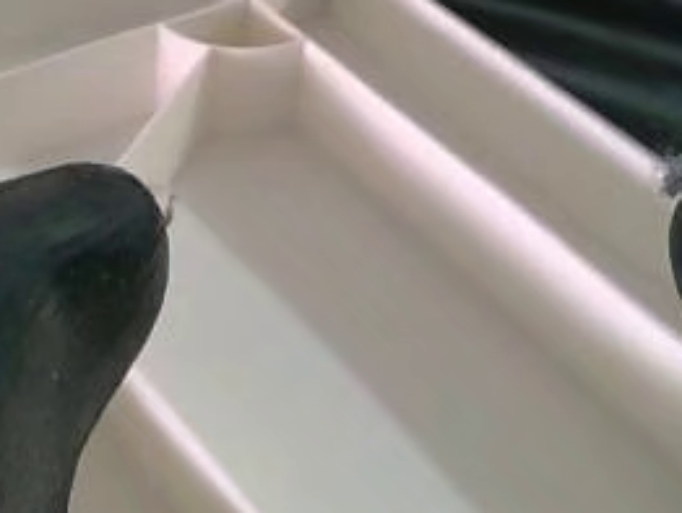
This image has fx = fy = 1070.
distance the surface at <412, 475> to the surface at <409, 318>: 2 in
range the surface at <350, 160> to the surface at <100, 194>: 9 in
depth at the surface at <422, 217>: 12 in
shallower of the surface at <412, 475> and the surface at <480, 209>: the surface at <412, 475>
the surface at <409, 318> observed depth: 11 in
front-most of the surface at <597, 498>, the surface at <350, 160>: the surface at <597, 498>
